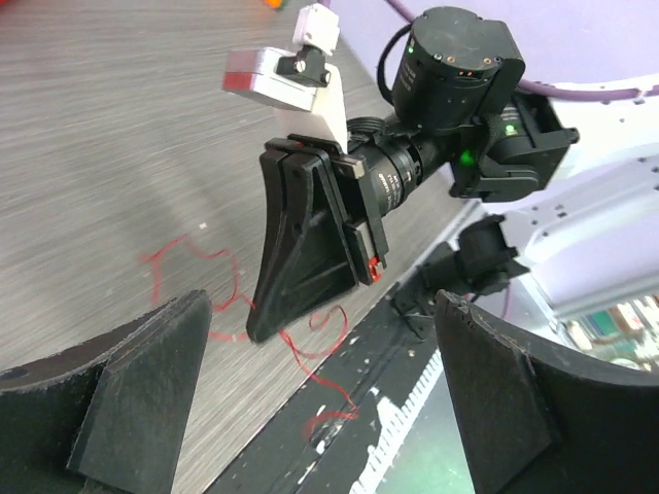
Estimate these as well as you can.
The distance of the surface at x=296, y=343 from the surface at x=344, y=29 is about 26 in.
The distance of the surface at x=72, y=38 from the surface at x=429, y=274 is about 20 in.
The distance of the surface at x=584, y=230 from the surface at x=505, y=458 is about 17 in.
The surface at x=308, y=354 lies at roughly 17 in from the camera.
